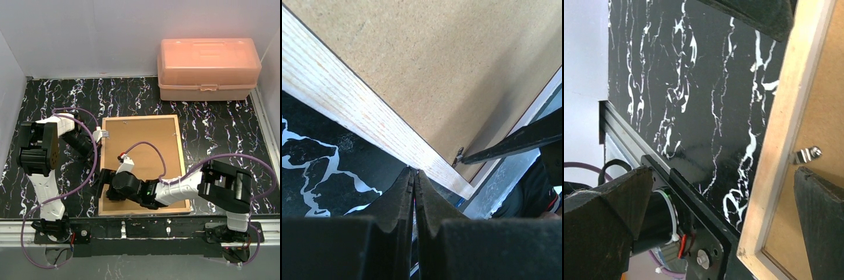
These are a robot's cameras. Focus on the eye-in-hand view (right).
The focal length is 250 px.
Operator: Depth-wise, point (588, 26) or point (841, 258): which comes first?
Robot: Of point (588, 26) and point (841, 258), the one in front from the camera's view is point (841, 258).
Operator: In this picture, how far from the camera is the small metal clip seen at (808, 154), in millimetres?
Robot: Seen from the camera, the small metal clip seen at (808, 154) lies at a depth of 142 mm.
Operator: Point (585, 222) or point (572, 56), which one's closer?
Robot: The nearer to the camera, of point (572, 56) and point (585, 222), is point (585, 222).
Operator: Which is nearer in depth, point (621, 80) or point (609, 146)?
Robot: When point (621, 80) and point (609, 146) are compared by distance to the camera, the closer is point (621, 80).
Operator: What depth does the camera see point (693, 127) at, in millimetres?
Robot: The z-distance from the camera to point (693, 127) is 262 mm.
